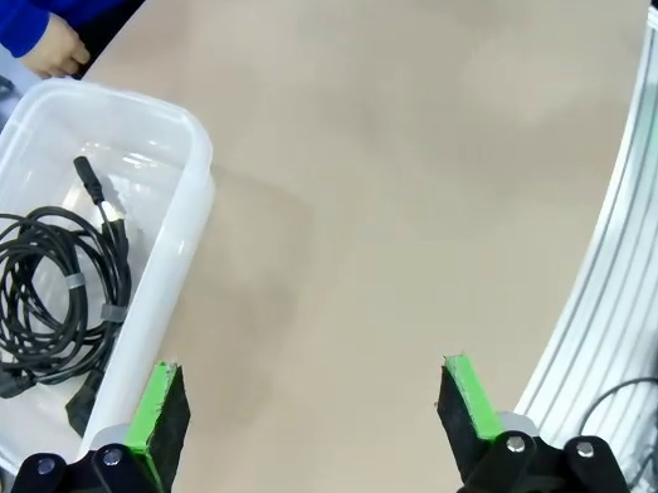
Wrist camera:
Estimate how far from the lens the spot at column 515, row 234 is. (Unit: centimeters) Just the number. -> 42.4
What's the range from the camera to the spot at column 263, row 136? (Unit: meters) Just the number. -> 0.452
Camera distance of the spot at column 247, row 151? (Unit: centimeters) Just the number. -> 44.9
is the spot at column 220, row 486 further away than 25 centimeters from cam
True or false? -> True.
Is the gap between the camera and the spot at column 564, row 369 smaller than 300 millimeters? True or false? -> False.
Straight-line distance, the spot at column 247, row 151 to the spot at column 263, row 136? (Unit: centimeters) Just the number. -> 2.3
